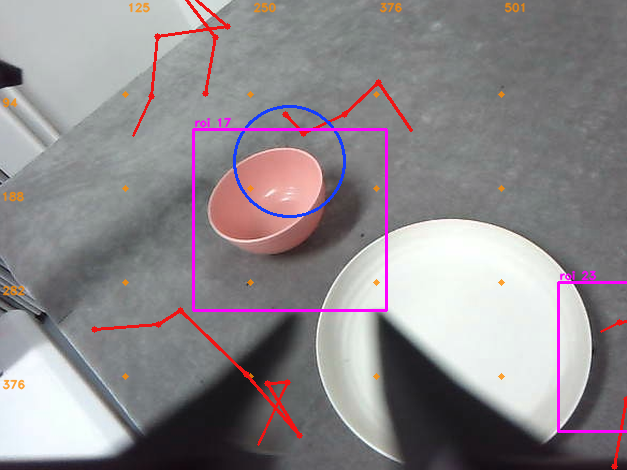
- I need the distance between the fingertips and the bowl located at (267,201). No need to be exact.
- 0.42 meters
